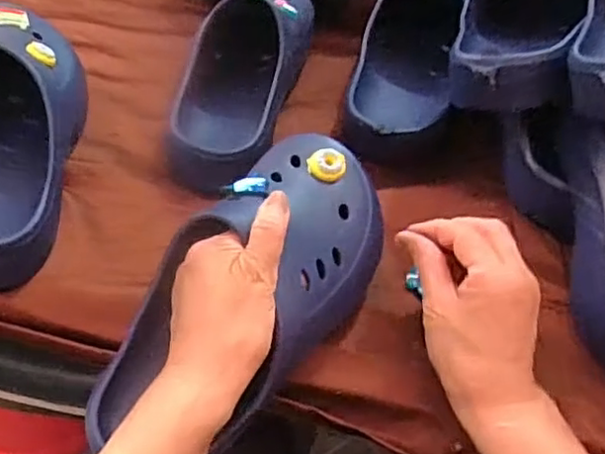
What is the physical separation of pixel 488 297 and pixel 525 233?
149 mm

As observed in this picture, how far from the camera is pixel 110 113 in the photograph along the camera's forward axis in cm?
57.4

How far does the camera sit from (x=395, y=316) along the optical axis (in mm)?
446

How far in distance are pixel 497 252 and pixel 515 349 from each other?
56 mm

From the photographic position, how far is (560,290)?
1.567 feet

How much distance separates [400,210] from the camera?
535 mm

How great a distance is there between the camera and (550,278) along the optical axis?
485 millimetres

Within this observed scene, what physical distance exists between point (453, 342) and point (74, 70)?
0.379 m

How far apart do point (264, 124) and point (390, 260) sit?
0.483 feet

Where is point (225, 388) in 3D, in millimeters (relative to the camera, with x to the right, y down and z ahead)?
(-38, 79, 317)

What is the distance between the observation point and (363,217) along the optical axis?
1.451 feet

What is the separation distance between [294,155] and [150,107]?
0.674ft

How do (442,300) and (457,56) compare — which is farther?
(457,56)

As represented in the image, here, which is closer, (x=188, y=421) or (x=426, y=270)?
(x=188, y=421)

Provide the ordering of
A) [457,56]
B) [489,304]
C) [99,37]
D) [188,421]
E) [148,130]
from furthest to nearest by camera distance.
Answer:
[99,37] → [148,130] → [457,56] → [489,304] → [188,421]

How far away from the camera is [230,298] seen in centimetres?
33.8

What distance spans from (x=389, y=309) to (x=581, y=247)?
13.3cm

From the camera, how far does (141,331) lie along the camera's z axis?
1.223 ft

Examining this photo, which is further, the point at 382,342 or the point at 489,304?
the point at 382,342

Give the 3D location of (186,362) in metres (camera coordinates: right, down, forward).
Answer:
(-0.059, 0.069, 0.326)

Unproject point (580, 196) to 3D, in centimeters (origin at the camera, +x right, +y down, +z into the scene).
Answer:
(18.9, -2.1, 47.5)

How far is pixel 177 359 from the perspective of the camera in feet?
1.088

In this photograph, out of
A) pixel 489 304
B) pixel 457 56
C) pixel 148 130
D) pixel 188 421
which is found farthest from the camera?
pixel 148 130
